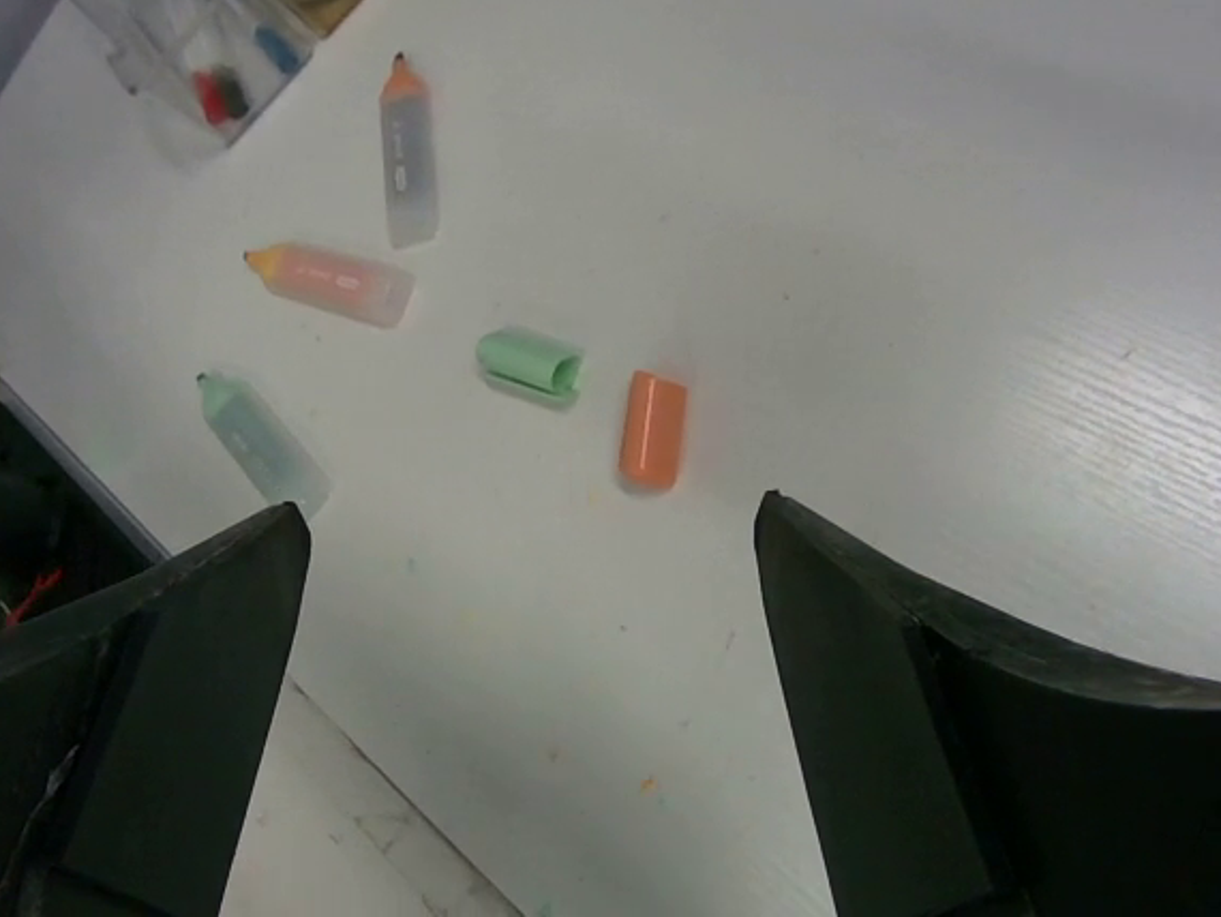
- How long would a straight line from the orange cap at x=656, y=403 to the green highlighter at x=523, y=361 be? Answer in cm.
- Straight line: 6.0 centimeters.
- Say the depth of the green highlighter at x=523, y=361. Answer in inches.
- Its depth is about 13.6 inches.
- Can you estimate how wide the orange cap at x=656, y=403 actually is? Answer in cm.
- Something like 2.1 centimeters.
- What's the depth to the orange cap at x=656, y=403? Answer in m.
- About 0.320 meters.
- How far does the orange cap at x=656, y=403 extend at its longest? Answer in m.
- My estimate is 0.042 meters.
